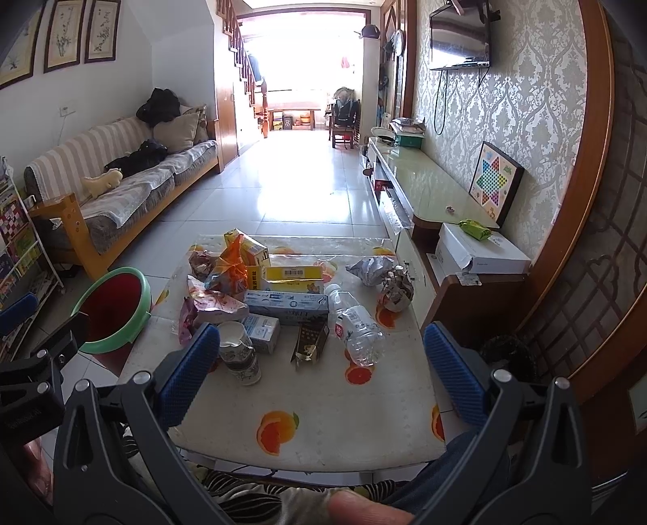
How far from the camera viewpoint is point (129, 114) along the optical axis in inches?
63.72

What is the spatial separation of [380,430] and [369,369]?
105mm

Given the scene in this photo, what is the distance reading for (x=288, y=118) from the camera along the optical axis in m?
4.588

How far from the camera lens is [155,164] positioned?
1.548 meters

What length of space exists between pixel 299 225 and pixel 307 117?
3.972 metres

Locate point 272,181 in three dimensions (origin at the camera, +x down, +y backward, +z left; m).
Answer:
(-0.670, -2.218, 0.460)

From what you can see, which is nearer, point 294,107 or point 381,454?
point 381,454

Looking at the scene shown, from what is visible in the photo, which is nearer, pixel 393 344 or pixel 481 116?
pixel 393 344

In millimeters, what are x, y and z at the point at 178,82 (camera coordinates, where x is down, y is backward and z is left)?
(-1835, -1874, 1543)

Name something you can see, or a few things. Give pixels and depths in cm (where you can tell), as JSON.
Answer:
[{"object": "paper cup", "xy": [239, 353], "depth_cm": 30.7}, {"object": "blue-white carton", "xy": [287, 303], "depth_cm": 41.0}, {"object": "crushed clear bottle", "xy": [356, 325]}, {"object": "small table", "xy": [324, 412], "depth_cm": 30.2}, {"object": "dark sachet", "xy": [309, 343], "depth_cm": 38.3}]

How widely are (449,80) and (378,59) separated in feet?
6.471

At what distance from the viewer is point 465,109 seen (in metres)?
1.059

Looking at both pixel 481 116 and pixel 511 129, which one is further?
pixel 481 116

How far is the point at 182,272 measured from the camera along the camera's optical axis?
0.528 metres

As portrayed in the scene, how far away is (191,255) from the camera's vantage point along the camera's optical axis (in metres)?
0.527

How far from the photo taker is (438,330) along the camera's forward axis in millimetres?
100

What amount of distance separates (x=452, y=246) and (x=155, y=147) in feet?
6.765

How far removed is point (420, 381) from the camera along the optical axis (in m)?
0.335
